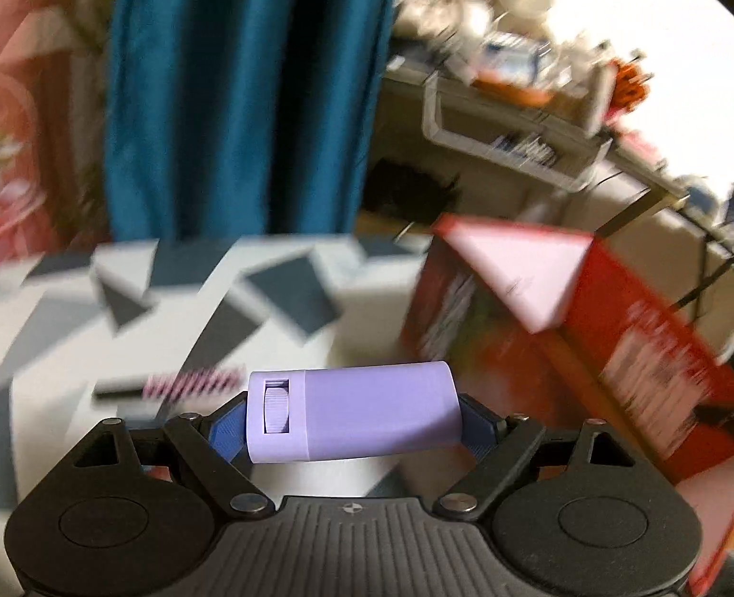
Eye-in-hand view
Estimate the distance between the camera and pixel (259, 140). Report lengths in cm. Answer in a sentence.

Pixel (259, 140) sits 40.5 centimeters from the camera.

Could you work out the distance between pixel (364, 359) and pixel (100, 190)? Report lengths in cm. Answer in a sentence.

The vector from pixel (364, 359) to pixel (100, 190) has a length of 95.8 centimeters.

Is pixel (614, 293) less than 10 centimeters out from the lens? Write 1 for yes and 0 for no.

0

